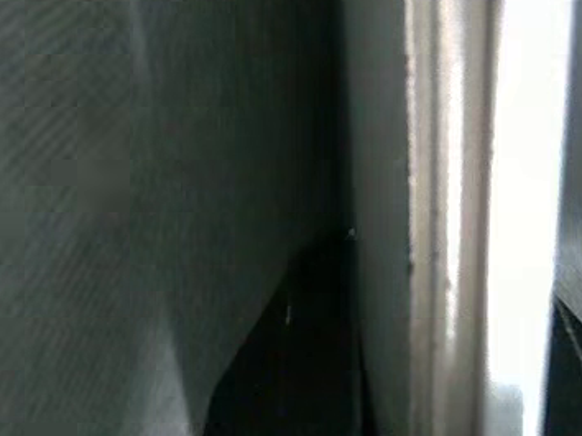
Query: How much further from the camera does the surface at column 160, row 137 appear to be than the surface at column 482, row 318?
[1] 7 cm [2] 3 cm [3] 4 cm
Result: 2
Query: Please report the distance between the lens and the surface at column 268, row 352.
[1] 13 cm [2] 7 cm
Result: 2
Query: What's the distance from my viewpoint to the surface at column 40, row 46?
[1] 11 cm [2] 3 cm [3] 7 cm [4] 5 cm
Result: 3
Query: Could you estimate how far the surface at column 563, row 426 is from the camera?
[1] 6 cm [2] 11 cm [3] 19 cm [4] 4 cm
Result: 1
Query: distance from camera to the surface at column 336, row 250?
[1] 8 cm [2] 11 cm [3] 16 cm
Result: 1
Query: How far off is the surface at column 76, row 45 from whoever took this picture?
[1] 4 cm [2] 7 cm
Result: 2
Query: Find the real distance, not the image one, between the surface at column 160, row 137 and the surface at column 563, row 426.
[1] 6 cm [2] 1 cm [3] 3 cm
Result: 1
